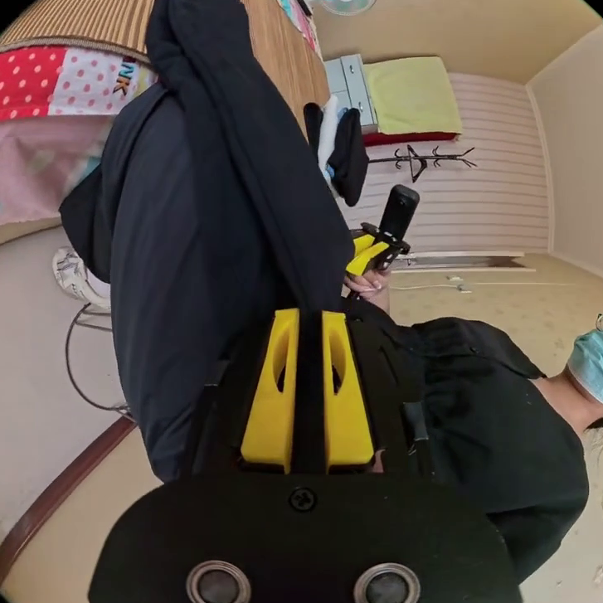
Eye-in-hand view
Looking through the camera, the point at (326, 146) is about 0.79 m away.
Relative to the camera, the point at (503, 307) sits at a depth of 0.99 m.
Of the point at (435, 299) and the point at (469, 143), the one farther from the camera is the point at (469, 143).
